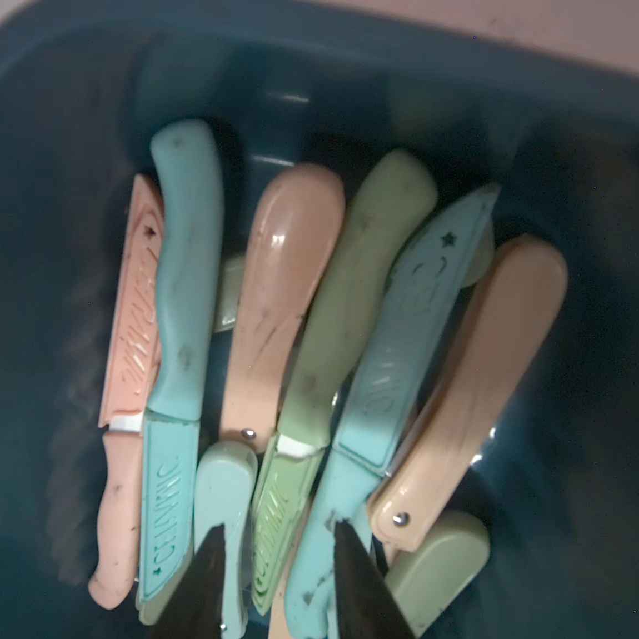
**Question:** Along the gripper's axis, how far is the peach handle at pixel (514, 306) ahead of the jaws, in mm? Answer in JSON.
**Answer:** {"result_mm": 35}

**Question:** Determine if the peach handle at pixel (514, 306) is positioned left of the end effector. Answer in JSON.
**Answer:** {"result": false}

